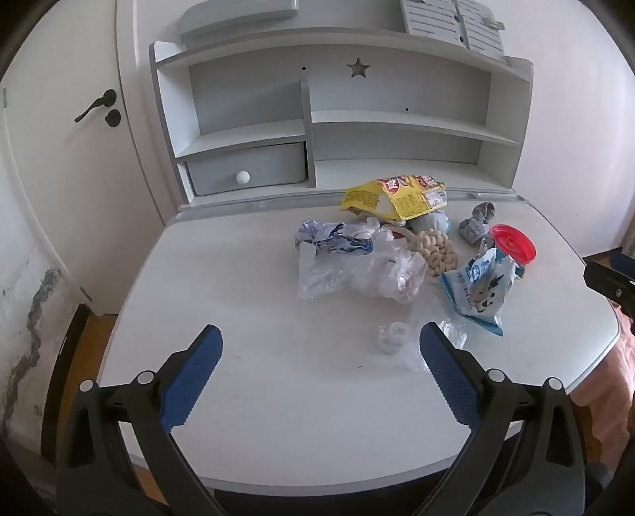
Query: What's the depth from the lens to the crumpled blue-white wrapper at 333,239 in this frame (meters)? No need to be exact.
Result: ~0.23 meters.
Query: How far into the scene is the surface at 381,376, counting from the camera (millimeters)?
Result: ~189 millimeters.
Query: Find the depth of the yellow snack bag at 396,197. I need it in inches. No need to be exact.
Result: ~12 inches.
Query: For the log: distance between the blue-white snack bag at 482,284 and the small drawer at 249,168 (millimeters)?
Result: ~410 millimeters.
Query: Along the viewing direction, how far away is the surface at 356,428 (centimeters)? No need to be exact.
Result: ~16 centimeters.
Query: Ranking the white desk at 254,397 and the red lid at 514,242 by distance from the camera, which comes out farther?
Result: The red lid.
